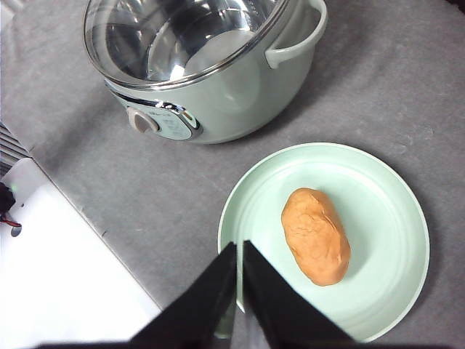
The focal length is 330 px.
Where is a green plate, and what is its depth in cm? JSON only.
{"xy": [381, 216], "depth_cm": 32.9}
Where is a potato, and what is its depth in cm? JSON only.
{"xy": [317, 241], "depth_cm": 29.5}
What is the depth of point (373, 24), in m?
0.42
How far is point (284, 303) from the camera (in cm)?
8.1
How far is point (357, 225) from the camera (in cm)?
33.5
